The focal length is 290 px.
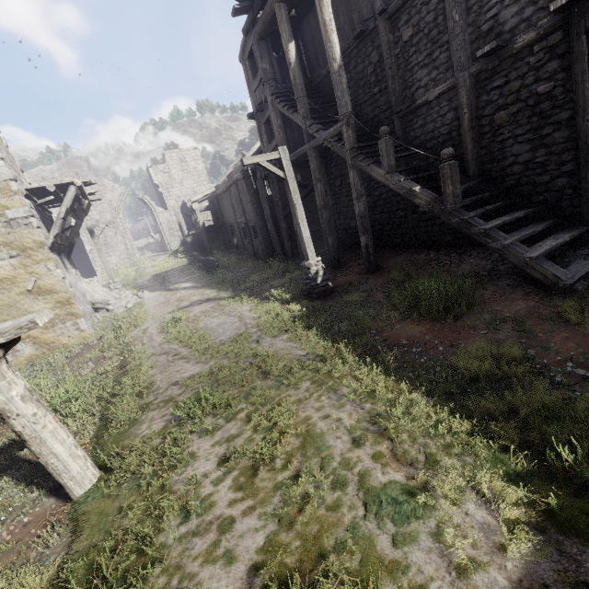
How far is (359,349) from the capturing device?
5926 millimetres

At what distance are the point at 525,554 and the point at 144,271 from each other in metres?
29.2

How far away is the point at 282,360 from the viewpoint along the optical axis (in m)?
6.05

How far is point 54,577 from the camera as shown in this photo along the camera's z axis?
3.19 meters

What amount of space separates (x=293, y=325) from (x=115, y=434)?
14.5 feet

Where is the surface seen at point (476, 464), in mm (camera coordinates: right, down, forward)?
(1882, 1758, 3049)

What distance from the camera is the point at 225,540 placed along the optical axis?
9.92ft

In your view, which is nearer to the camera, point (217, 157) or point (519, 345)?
point (519, 345)

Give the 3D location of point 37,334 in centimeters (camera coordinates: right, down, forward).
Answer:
(-1001, 156, 1146)

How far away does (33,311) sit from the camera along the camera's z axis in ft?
37.2

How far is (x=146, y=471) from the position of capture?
13.8 ft

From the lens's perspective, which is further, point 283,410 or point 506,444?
point 283,410

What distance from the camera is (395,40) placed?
9453 mm

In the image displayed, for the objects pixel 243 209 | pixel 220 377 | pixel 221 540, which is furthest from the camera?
pixel 243 209

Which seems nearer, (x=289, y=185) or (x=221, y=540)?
(x=221, y=540)

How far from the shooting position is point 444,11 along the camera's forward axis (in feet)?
26.2

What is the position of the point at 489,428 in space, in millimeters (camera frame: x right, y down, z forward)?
(2272, 1563, 3438)

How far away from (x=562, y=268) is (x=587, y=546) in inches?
240

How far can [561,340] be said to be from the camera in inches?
183

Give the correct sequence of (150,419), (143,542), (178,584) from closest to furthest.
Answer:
(178,584) < (143,542) < (150,419)

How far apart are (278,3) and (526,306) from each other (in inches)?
495

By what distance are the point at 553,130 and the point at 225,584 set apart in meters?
10.2

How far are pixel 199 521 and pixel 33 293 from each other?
12267mm
